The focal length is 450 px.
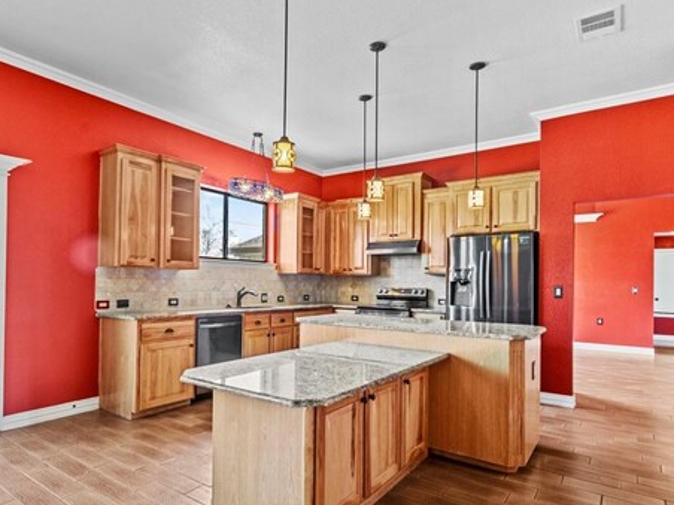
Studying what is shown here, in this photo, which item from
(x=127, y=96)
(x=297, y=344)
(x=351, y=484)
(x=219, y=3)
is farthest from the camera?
(x=297, y=344)

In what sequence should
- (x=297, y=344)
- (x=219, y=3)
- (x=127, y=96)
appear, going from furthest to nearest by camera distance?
(x=297, y=344), (x=127, y=96), (x=219, y=3)

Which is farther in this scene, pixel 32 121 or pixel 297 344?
pixel 297 344

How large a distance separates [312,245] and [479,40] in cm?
371

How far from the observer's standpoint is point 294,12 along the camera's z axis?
3087mm

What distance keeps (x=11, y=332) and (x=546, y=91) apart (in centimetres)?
519

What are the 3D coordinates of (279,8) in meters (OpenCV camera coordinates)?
(-0.39, -1.61, 3.03)

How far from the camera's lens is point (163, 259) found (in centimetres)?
433

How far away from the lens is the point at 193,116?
195 inches

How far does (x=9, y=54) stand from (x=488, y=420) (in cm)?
452

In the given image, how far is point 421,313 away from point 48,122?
4.56 m

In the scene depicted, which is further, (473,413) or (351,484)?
(473,413)

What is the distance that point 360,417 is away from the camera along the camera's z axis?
2246mm

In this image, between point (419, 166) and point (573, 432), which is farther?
point (419, 166)

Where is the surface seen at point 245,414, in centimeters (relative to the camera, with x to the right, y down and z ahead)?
(-44, 78, 207)

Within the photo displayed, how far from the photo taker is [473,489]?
2.69 m

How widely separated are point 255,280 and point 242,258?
0.38 m

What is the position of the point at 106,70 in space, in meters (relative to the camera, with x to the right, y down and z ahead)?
(-2.00, -1.57, 3.83)

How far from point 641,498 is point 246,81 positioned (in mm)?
4199

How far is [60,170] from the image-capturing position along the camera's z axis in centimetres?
383

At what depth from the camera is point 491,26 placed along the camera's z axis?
3324mm

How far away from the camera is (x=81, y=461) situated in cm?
283

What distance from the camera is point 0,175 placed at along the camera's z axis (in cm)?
337
